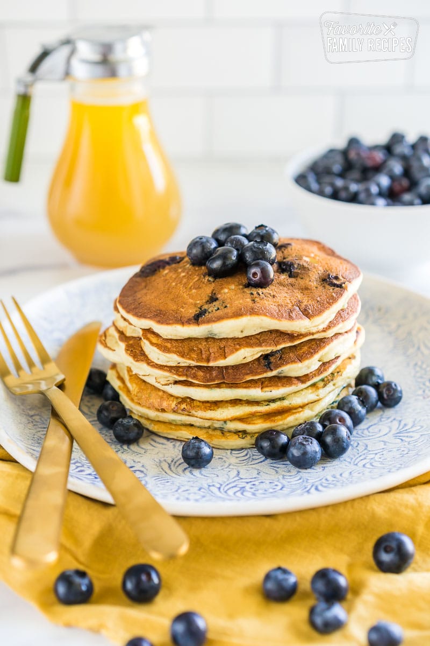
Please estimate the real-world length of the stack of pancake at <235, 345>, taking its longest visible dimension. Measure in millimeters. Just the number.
114

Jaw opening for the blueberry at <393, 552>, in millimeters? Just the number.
16

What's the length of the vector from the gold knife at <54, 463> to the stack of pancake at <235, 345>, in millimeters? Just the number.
97

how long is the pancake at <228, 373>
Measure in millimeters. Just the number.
110

